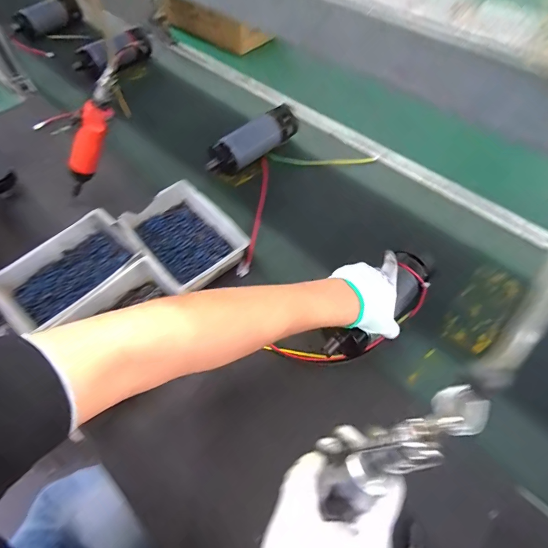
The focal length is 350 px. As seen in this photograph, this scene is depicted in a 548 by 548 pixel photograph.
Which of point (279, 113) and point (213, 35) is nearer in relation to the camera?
point (279, 113)

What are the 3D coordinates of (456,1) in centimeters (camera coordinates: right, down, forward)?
(9.9, -14.8, 18.8)

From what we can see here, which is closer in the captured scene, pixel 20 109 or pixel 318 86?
pixel 20 109

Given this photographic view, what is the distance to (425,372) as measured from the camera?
504 millimetres

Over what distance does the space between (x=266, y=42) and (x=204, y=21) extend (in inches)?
8.00

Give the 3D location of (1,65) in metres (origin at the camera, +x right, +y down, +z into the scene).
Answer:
(-0.878, -0.672, 1.113)

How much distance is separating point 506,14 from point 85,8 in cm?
166.4

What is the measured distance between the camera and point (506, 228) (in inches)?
26.51

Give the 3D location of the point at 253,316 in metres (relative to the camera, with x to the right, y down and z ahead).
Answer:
(-0.019, 0.042, 0.336)

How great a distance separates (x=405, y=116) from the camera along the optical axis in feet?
3.933

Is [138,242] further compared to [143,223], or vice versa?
[143,223]

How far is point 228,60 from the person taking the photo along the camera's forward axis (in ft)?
3.730

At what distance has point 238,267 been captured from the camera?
0.597 metres

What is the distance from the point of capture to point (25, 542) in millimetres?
485

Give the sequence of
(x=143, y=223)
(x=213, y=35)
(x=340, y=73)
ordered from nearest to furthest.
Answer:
(x=143, y=223), (x=213, y=35), (x=340, y=73)

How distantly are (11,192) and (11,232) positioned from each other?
3.20 inches

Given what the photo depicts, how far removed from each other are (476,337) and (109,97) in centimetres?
69.5

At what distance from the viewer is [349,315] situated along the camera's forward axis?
37.9 cm

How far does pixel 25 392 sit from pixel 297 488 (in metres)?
0.211

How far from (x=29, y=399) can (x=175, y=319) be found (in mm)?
116

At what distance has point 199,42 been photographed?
1110 millimetres

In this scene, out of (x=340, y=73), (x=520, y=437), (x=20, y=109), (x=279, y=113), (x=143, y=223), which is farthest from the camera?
(x=340, y=73)

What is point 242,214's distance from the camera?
905 mm
